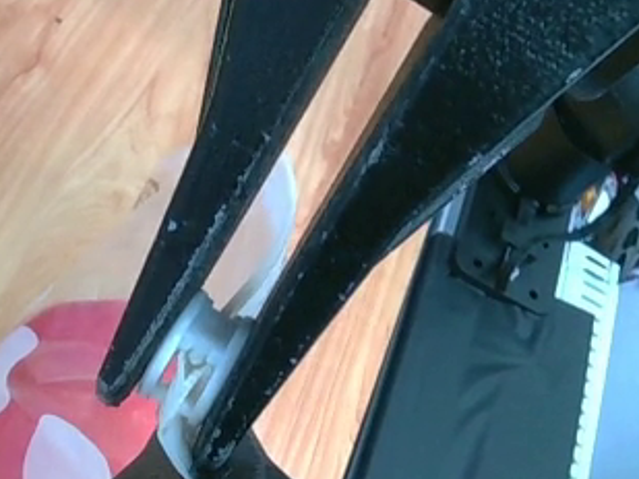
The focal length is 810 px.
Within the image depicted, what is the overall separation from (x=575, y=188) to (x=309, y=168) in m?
0.163

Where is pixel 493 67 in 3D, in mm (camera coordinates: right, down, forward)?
(16, -16, 79)

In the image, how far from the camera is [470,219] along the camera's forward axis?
51.2 centimetres

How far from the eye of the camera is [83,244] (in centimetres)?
40.5

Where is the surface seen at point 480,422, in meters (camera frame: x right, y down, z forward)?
(0.088, 0.102, 0.457)

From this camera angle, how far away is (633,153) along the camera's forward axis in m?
0.461

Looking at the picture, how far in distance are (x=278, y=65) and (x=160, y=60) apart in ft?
1.356

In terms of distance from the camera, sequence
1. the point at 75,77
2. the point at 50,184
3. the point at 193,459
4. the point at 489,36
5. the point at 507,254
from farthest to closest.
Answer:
the point at 507,254
the point at 75,77
the point at 50,184
the point at 193,459
the point at 489,36

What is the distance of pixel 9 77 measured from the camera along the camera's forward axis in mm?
427

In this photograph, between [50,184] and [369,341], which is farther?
[369,341]

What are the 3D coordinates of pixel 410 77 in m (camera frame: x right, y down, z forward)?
(0.008, -0.015, 0.081)

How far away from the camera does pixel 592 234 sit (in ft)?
1.829

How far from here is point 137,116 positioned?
452 mm

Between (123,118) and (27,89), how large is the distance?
0.054 m

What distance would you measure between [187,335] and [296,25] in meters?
0.038

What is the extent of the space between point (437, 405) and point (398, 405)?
0.025 m

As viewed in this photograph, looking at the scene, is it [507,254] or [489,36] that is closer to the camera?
[489,36]

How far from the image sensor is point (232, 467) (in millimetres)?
103

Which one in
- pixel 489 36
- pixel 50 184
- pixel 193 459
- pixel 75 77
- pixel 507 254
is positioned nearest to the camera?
pixel 489 36

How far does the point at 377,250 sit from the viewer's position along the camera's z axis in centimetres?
8.8

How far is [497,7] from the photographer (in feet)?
0.251
